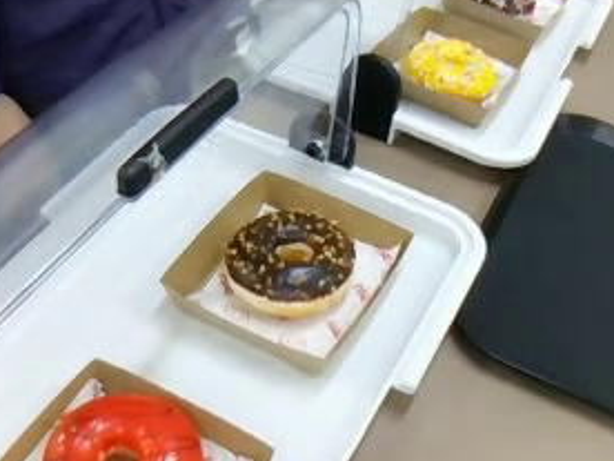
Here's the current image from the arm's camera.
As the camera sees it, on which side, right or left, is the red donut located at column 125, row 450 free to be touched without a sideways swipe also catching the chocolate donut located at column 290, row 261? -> left
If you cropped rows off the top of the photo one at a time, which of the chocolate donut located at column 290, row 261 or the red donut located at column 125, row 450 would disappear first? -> the chocolate donut
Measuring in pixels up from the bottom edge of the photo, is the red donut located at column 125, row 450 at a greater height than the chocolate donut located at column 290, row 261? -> no
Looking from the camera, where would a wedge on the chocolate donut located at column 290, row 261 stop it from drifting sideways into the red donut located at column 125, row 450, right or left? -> left
